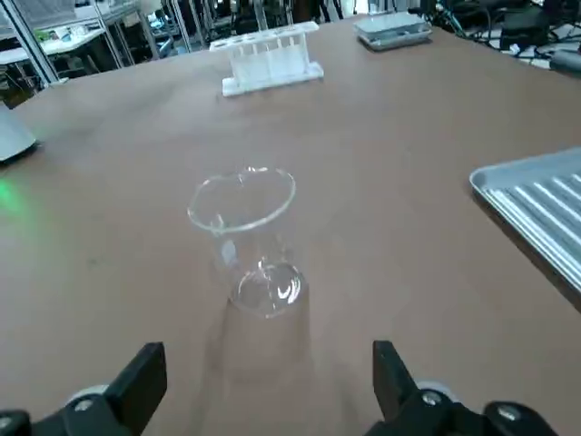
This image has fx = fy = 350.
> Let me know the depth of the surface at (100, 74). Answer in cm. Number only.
115.9
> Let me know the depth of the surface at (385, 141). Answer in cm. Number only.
47.8
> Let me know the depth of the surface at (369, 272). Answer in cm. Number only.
30.0
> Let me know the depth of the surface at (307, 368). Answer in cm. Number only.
24.2
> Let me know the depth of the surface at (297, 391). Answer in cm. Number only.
23.1
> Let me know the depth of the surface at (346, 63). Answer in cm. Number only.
79.2
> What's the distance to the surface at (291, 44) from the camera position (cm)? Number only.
71.4
